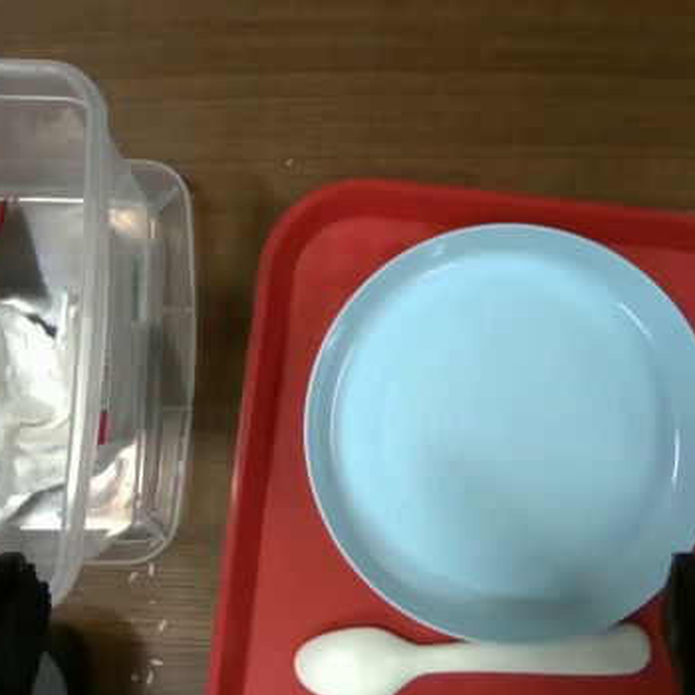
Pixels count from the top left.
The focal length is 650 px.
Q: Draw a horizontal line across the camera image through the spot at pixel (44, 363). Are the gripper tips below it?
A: yes
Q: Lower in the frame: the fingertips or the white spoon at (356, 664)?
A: the white spoon at (356, 664)
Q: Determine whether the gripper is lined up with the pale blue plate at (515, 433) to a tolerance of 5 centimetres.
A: no
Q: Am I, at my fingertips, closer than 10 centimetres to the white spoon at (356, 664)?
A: no
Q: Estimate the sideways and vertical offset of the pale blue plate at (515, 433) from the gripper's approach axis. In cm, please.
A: 7.5 centimetres right, 9.1 centimetres down
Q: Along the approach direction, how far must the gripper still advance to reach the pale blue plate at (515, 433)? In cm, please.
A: around 18.4 centimetres
